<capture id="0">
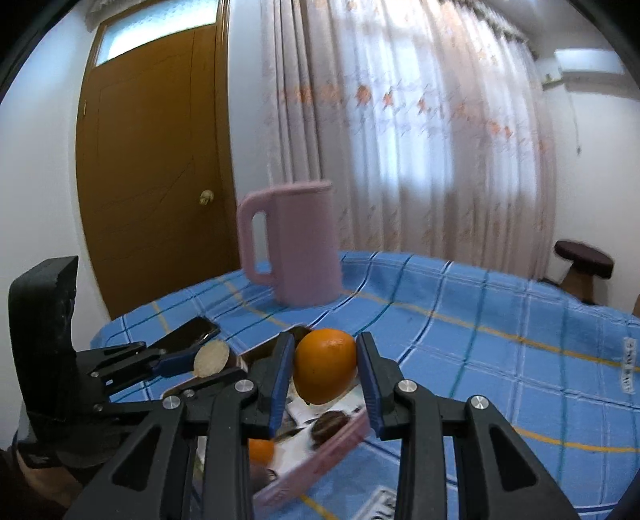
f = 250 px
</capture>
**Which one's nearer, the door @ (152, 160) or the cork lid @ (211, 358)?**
The cork lid

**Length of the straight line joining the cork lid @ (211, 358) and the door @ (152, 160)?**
41.3 inches

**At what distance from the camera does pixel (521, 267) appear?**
61.4 inches

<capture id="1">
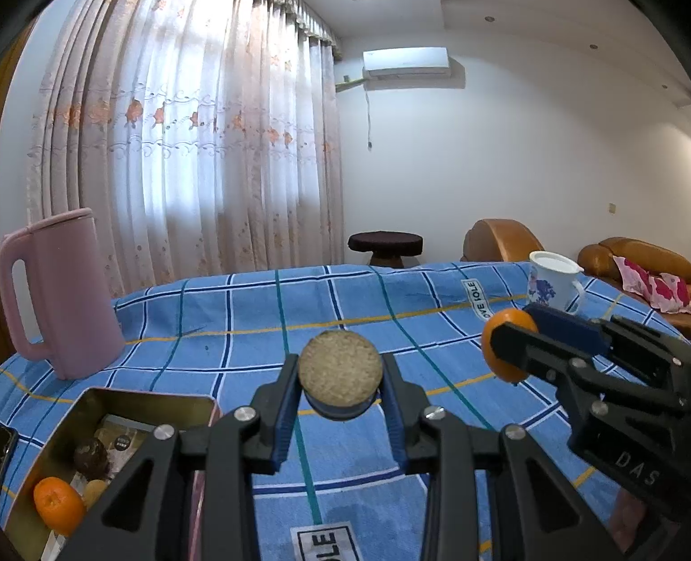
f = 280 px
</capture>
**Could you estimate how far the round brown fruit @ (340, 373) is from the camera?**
4.0 inches

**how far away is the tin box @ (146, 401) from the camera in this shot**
6.5 inches

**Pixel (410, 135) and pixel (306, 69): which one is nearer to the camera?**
Pixel (306, 69)

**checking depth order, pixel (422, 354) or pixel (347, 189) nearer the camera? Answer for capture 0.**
Pixel (422, 354)

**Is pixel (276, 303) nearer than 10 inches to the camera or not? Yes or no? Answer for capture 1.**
No

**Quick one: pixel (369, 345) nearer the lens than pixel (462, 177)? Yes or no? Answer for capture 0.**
Yes

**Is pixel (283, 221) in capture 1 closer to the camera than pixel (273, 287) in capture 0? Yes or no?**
No

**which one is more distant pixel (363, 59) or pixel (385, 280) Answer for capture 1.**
Pixel (363, 59)

